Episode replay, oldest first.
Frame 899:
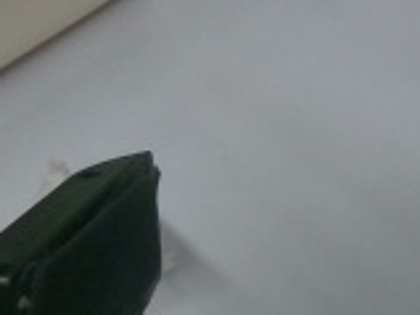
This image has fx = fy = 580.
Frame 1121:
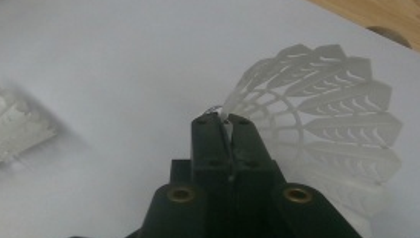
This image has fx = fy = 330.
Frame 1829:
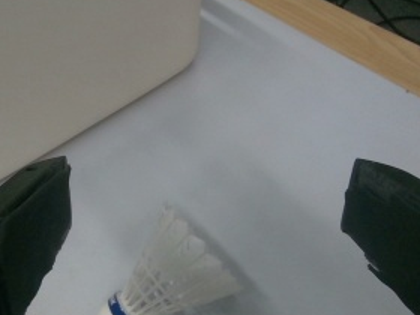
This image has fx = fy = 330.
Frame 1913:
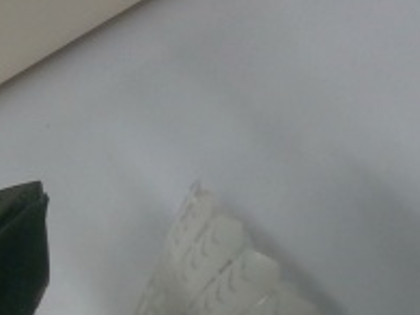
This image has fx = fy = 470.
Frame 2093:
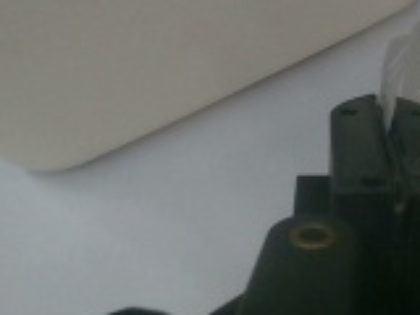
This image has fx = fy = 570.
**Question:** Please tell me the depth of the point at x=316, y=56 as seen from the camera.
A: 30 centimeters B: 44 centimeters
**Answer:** A

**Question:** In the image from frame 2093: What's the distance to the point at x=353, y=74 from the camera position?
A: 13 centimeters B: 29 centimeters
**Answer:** B

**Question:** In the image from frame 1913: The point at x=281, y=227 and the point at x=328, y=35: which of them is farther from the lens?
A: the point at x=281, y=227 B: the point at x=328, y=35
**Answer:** B

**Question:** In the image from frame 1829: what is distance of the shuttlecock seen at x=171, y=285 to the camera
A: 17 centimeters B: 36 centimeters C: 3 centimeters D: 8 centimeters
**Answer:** A

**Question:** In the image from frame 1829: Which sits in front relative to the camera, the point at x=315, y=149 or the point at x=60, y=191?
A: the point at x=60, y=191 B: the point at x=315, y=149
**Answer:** A

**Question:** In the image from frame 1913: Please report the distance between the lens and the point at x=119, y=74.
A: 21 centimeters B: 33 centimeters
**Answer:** A

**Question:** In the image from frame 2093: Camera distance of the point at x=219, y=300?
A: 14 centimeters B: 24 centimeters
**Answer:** B

